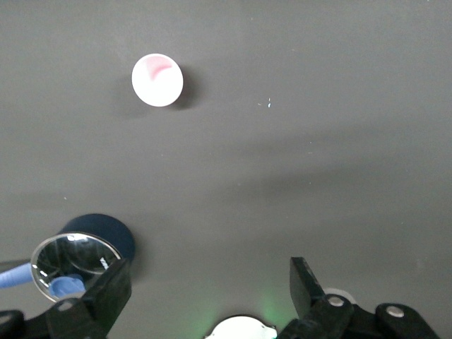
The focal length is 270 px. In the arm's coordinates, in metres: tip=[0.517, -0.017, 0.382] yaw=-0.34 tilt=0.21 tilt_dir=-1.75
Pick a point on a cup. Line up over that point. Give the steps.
Cup: at (157, 80)
Going straight down, the gripper lands at: (215, 146)
Error right in the picture ≈ -0.099 m
Error up in the picture ≈ 0.125 m
Picture right, in the arm's axes = (cos(yaw), sin(yaw)) = (cos(-0.34), sin(-0.34)) = (0.943, -0.333)
Picture up, in the arm's axes = (-sin(yaw), cos(yaw)) = (0.333, 0.943)
Move = error right × picture right + error up × picture up = -0.099 × (0.943, -0.333) + 0.125 × (0.333, 0.943) = (-0.052, 0.151) m
Goal = tip + move = (0.517, -0.017) + (-0.052, 0.151) = (0.465, 0.134) m
Length of the move = √((-0.052)² + 0.151²) = 0.160 m
Lined up already (within 0.02 m)? 0.160 ≥ 0.02, so no
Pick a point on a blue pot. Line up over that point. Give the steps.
Blue pot: at (96, 244)
Going straight down, the gripper lands at: (215, 146)
Error right in the picture ≈ -0.224 m
Error up in the picture ≈ -0.161 m
Picture right, in the arm's axes = (cos(yaw), sin(yaw)) = (cos(-0.34), sin(-0.34)) = (0.943, -0.333)
Picture up, in the arm's axes = (-sin(yaw), cos(yaw)) = (0.333, 0.943)
Move = error right × picture right + error up × picture up = -0.224 × (0.943, -0.333) + (-0.161) × (0.333, 0.943) = (-0.265, -0.077) m
Goal = tip + move = (0.517, -0.017) + (-0.265, -0.077) = (0.252, -0.094) m
Length of the move = √((-0.265)² + (-0.077)²) = 0.276 m
Lined up already (within 0.02 m)? 0.276 ≥ 0.02, so no
